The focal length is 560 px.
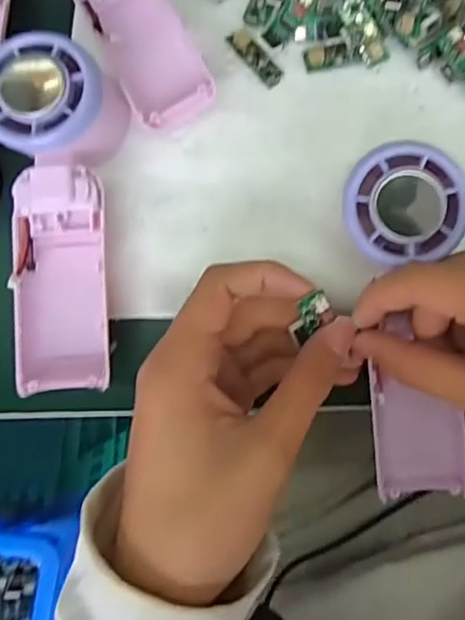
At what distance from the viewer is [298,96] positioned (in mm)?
291

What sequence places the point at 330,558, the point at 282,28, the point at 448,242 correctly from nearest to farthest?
the point at 448,242, the point at 282,28, the point at 330,558

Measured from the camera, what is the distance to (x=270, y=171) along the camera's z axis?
0.294 meters

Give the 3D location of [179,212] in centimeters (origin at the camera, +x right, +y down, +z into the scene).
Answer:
(-2.7, -5.5, 30.1)

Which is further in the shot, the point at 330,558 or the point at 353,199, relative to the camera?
the point at 330,558

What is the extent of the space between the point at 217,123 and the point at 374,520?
28.9cm

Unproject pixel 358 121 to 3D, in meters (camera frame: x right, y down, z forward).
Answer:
(0.069, -0.104, 0.288)

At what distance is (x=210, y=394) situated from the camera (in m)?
0.243

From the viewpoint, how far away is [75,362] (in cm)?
29.8

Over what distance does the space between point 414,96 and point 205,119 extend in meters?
0.118

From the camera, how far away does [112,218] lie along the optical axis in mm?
305

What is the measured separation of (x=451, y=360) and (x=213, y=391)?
0.318 feet

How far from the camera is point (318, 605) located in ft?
1.347

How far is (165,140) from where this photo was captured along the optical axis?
0.991 ft

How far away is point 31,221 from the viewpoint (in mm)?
290

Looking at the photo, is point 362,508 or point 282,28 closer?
point 282,28

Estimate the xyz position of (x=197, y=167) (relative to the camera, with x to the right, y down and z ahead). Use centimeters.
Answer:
(-1.8, -7.9, 30.0)

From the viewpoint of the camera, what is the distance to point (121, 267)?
1.003ft

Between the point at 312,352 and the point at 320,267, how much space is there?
0.056 meters

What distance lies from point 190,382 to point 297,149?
0.432 feet

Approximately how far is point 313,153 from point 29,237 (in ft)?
0.484

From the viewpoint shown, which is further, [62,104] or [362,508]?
[362,508]

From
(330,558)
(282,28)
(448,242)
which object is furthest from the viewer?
(330,558)
